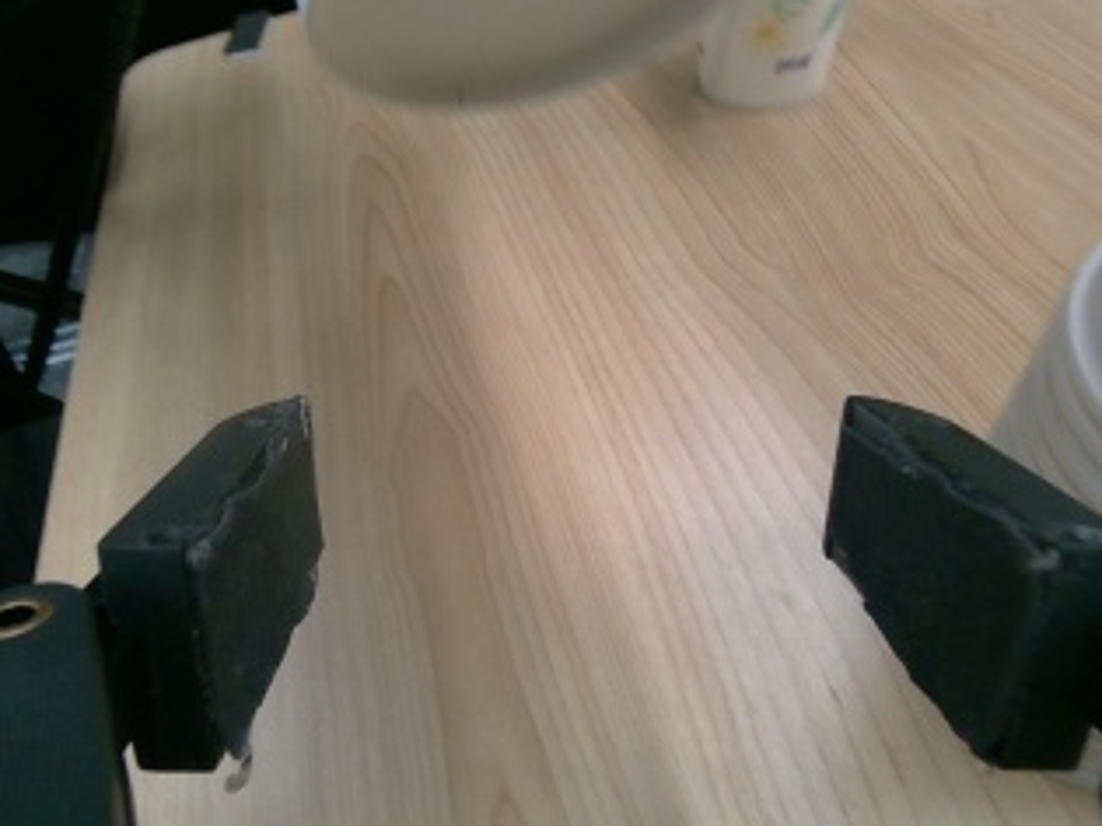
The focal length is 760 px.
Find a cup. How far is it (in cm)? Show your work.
Location: (767, 36)
Edges: (701, 47), (834, 47)
Size in the image = 834 - 701 = 133 px
True size ~ 5.1 cm
Distance from the camera = focal length * true size / size in the image = 760 * 5.1 / 133 = 29.1 cm
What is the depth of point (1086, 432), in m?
0.109
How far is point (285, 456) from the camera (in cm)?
8.7
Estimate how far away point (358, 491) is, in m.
0.232
